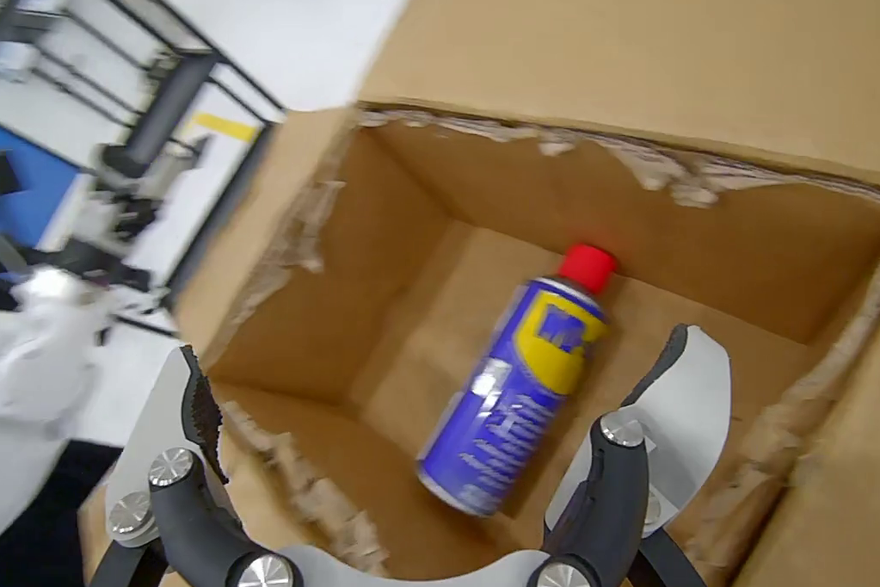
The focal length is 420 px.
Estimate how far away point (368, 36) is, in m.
2.031
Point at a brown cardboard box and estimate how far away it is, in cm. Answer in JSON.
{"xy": [738, 92], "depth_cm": 14.0}
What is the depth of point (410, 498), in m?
0.286
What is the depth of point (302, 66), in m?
2.315
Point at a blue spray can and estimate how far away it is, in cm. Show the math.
Location: (493, 423)
Opposite edges: (486, 352), (564, 400)
Size in the image = √((564 − 486)² + (400 − 352)²) = 92 px
Actual size ≈ 6.0 cm
Distance from the camera = focal length × actual size / size in the image = 420 × 6.0 / 92 = 27.4 cm
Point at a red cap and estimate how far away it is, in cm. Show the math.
Location: (588, 265)
Opposite edges: (566, 254), (608, 277)
Size in the image = √((608 − 566)² + (277 − 254)²) = 48 px
Actual size ≈ 3.4 cm
Distance from the camera = focal length × actual size / size in the image = 420 × 3.4 / 48 = 29.8 cm
